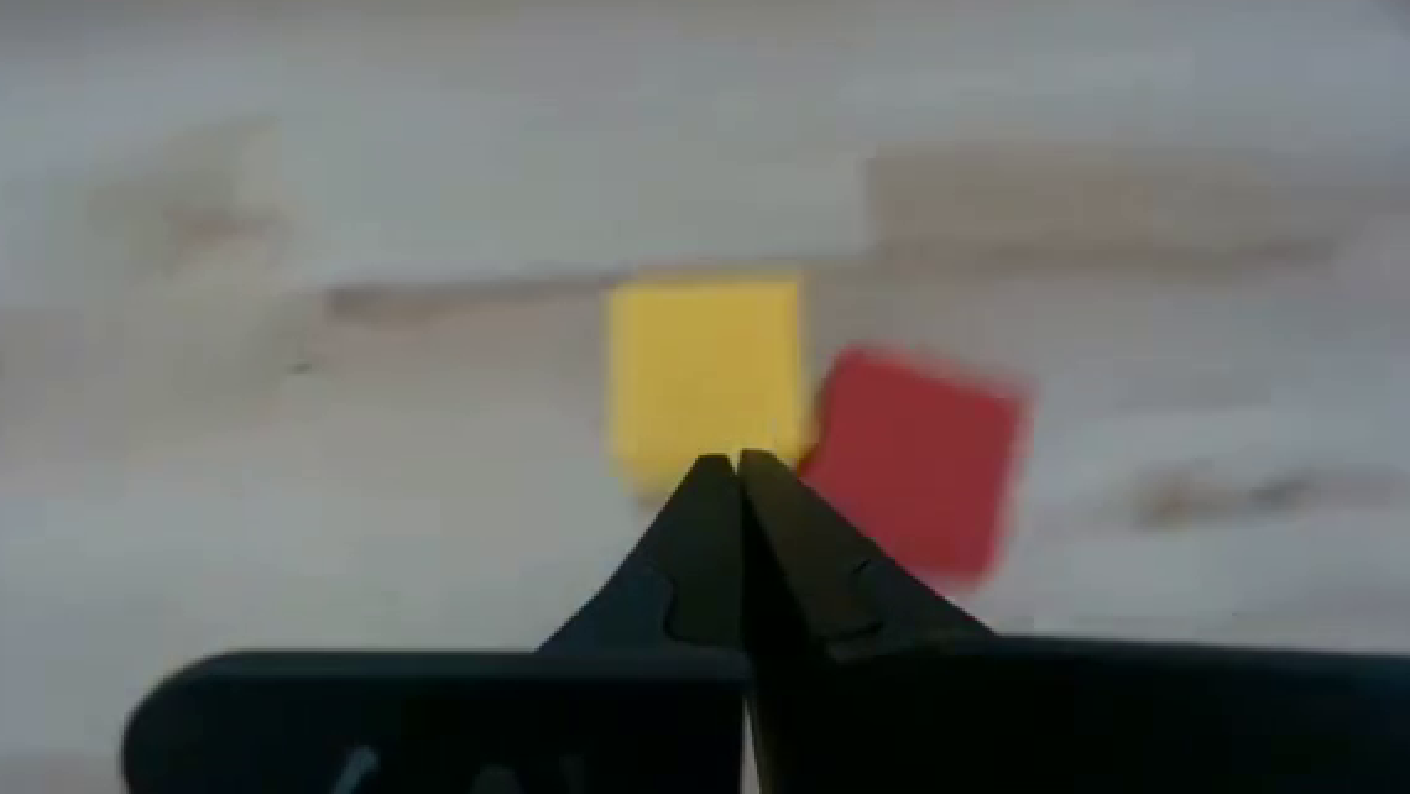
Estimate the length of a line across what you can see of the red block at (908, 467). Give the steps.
Real size ≈ 3.0 cm
Edge pixels: (816, 442), (1007, 494)
Size in the image = √((1007 - 816)² + (494 - 442)²) = 198 px
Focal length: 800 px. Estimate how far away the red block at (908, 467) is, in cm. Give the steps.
Depth = focal length · real size / size in the image = 800 · 3.0 / 198 = 12.1 cm
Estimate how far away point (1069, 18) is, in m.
0.18
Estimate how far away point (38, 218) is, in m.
0.18
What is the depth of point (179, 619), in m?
0.15
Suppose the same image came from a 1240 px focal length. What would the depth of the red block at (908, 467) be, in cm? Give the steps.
Depth = focal length · real size / size in the image = 1240 · 3.0 / 198 = 18.8 cm
